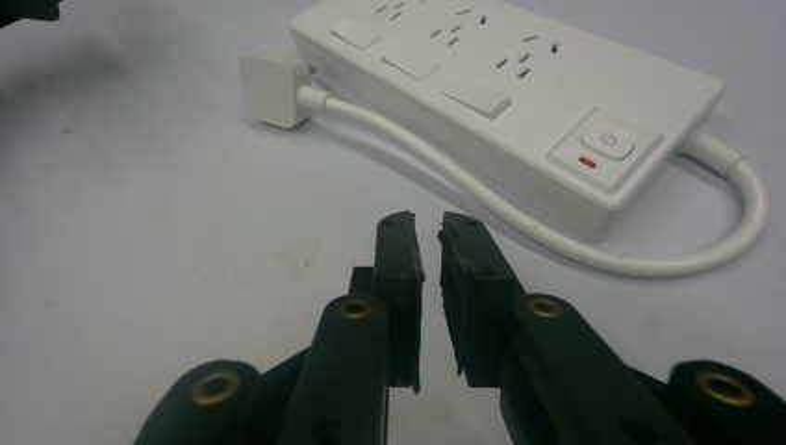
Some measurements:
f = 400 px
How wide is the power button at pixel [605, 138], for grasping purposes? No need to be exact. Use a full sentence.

The power button at pixel [605, 138] has a width of 2 centimeters.

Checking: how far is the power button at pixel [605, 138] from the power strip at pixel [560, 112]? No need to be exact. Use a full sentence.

A straight line from the power button at pixel [605, 138] to the power strip at pixel [560, 112] would be 2 centimeters long.

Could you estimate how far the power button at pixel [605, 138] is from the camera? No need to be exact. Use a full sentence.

From the lens, the power button at pixel [605, 138] is about 16 centimeters away.

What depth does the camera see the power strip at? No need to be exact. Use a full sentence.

The power strip lies at roughly 17 centimeters from the camera.

